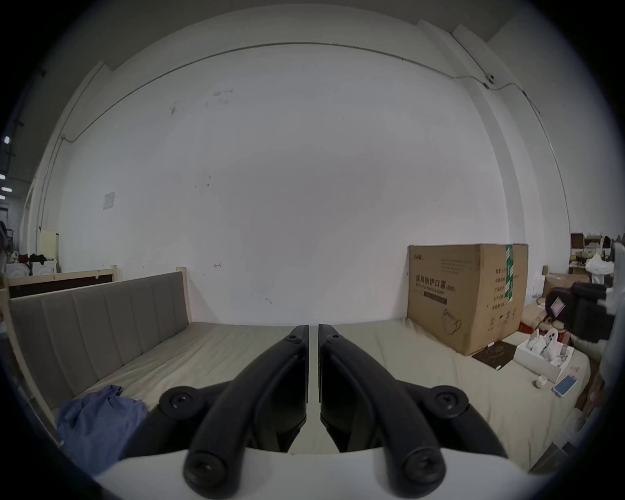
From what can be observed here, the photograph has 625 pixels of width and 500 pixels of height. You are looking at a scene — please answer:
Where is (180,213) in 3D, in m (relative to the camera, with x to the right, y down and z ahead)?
(-0.918, -0.261, 1.061)

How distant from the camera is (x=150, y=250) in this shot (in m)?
1.05

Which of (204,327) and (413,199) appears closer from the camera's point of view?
(204,327)

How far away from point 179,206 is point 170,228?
0.571 ft

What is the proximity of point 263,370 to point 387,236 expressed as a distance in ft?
3.89

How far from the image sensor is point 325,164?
1.11 metres

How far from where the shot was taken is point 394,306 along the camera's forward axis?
1.13 metres

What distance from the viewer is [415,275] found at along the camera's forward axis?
1056 millimetres

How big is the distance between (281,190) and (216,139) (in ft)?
2.22

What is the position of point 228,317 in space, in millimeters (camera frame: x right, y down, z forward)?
(-553, 436, 1079)

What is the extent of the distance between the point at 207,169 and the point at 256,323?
3.590ft

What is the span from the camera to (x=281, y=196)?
1096 mm

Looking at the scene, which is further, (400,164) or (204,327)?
(400,164)

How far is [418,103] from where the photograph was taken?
1.13 metres

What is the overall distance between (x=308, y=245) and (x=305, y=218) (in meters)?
0.16

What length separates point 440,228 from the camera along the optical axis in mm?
1144

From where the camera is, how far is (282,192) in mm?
1097

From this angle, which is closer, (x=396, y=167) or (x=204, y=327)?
(x=204, y=327)

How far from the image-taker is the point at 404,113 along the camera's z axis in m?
1.13

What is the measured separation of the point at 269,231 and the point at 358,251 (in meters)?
0.56

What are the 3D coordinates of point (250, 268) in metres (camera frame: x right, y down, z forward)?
(-0.378, 0.107, 1.087)
